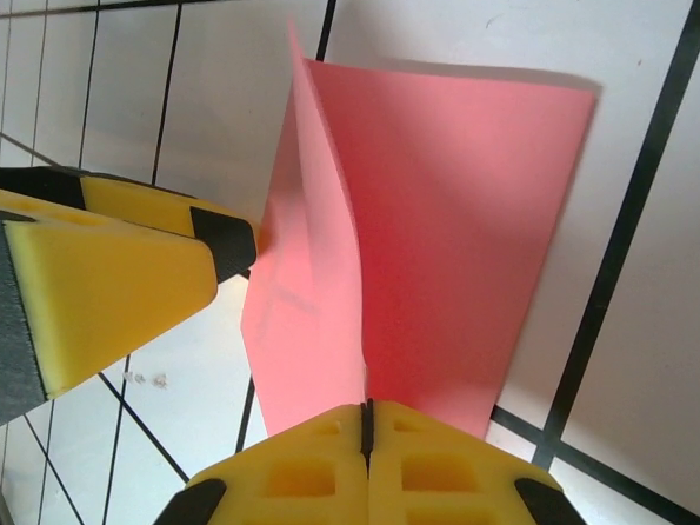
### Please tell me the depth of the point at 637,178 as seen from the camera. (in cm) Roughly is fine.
9 centimetres

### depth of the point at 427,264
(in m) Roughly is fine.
0.12 metres

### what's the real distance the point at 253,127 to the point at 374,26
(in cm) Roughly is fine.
6 centimetres

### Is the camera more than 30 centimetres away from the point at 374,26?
no

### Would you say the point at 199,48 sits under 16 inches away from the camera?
yes

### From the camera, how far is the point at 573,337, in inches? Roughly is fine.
4 inches

